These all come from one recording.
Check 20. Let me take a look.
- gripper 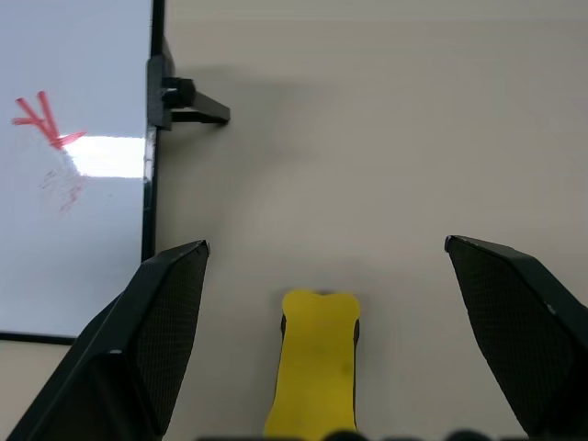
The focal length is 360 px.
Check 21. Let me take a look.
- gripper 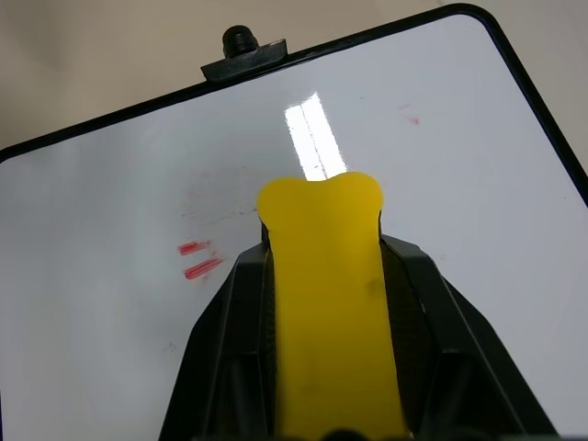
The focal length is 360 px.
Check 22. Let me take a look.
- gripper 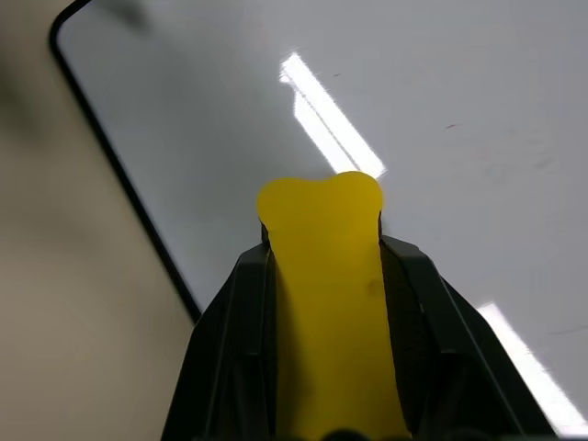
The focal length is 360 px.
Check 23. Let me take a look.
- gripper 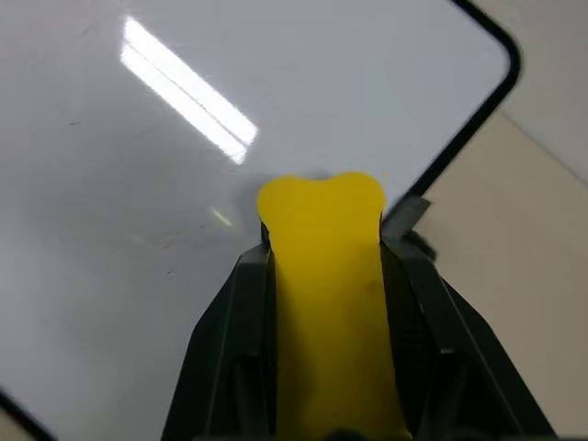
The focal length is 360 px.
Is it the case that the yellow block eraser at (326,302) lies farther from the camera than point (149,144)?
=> nope
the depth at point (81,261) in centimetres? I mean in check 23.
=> about 10.6 centimeters
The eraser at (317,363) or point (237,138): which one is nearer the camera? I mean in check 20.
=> the eraser at (317,363)
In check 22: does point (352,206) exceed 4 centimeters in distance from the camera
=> yep
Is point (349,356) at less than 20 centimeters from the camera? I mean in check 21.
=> yep
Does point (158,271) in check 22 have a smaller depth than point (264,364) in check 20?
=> yep
